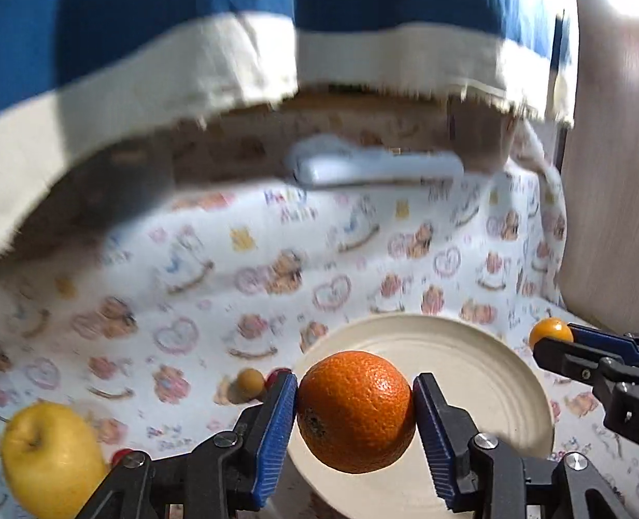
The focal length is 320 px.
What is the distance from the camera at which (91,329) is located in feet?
0.605

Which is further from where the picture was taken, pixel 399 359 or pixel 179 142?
pixel 179 142

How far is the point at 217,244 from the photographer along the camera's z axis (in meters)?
0.205

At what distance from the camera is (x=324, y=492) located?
0.139 metres

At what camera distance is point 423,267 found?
0.303 metres

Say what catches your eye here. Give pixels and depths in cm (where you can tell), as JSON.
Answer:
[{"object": "cream plate", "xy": [483, 366], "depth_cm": 23.4}, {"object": "small brown fruit", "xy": [250, 381], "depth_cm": 22.8}, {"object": "yellow apple", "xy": [51, 462]}]

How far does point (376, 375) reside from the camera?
4.12 inches

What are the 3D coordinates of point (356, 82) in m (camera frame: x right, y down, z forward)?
(0.027, -0.154, 0.243)

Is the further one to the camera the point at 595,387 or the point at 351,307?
the point at 351,307

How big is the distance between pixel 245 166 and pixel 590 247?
0.416 meters

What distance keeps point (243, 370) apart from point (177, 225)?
121 mm

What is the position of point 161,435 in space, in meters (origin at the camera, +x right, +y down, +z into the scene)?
(-0.126, 0.129, 0.197)

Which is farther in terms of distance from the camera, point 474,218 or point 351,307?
point 474,218

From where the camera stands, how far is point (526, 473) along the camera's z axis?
0.055 meters

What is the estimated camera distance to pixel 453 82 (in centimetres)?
17.8

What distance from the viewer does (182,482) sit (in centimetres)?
6.2

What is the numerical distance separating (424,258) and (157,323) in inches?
9.58

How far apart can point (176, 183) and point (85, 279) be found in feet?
0.360
